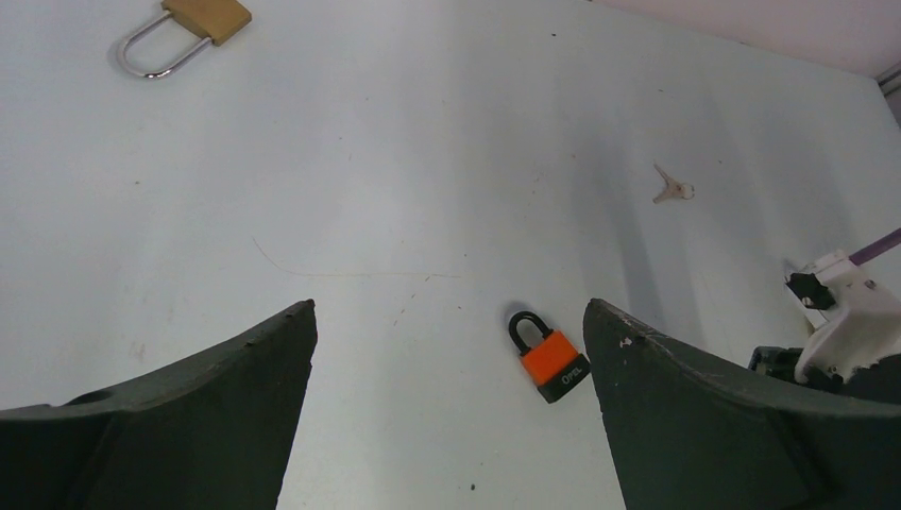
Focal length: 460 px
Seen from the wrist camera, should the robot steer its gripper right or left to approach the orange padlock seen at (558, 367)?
right
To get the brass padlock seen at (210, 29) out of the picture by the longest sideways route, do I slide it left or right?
right
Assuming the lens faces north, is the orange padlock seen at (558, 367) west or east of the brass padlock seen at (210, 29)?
east
